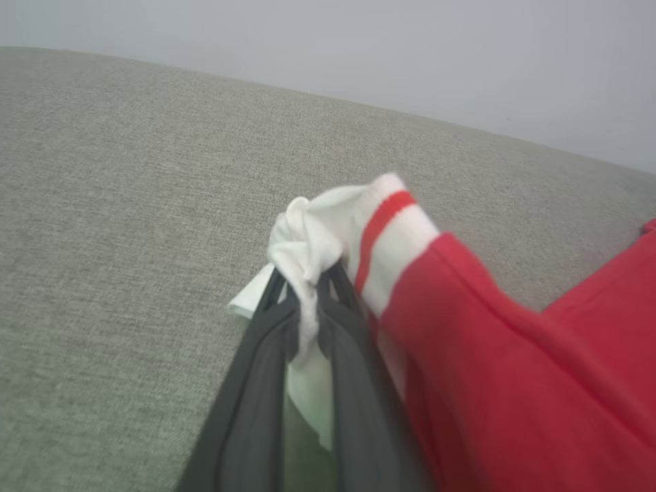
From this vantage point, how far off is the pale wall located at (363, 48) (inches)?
approximately 18.1 in
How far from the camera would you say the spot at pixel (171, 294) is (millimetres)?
approximately 139 mm
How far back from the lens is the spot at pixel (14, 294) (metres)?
approximately 0.124 m
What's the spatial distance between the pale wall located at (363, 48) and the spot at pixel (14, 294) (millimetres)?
approximately 479 mm
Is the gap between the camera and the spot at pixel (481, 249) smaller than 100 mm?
no
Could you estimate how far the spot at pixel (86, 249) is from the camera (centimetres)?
approximately 14.4 cm
